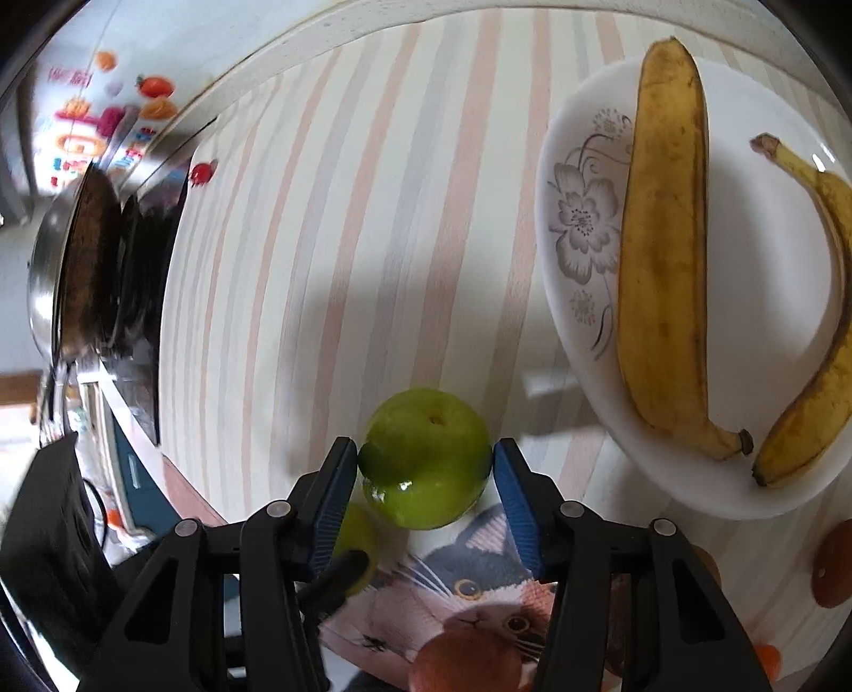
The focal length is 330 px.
- Please check if the green apple at x=424, y=457's width goes beyond 2 cm. Yes or no?
= Yes
- Give me the range from the camera to the green apple at x=424, y=457. [cm] Just the number.
= 11.3
